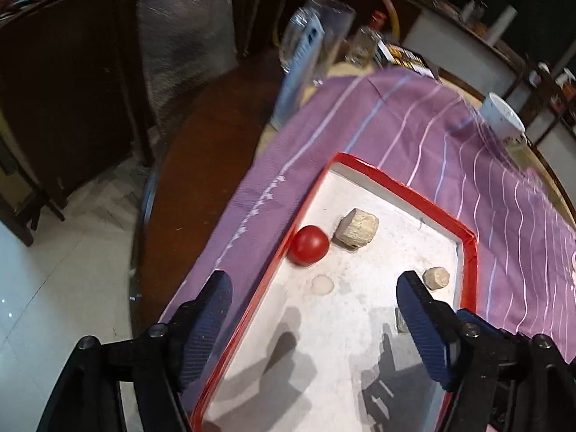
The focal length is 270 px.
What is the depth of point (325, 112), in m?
0.303
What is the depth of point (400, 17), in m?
1.239
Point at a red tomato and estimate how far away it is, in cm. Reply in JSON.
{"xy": [310, 242], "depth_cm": 21.9}
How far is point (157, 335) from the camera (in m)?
0.067
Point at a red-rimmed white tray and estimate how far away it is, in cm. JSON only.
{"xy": [317, 386], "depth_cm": 18.0}
